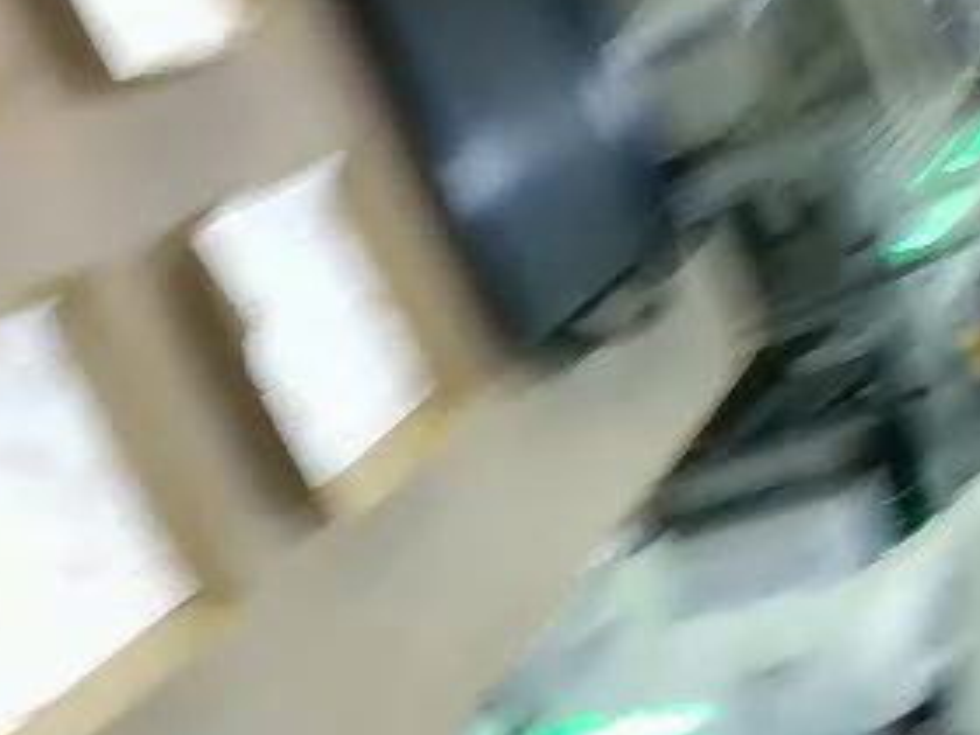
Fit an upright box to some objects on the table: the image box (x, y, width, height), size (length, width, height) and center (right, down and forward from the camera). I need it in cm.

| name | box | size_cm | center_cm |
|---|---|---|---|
| small cardboard box | [168, 158, 294, 356] | [15.4, 13.3, 2.0] | [-7.2, -1.6, 58.8] |

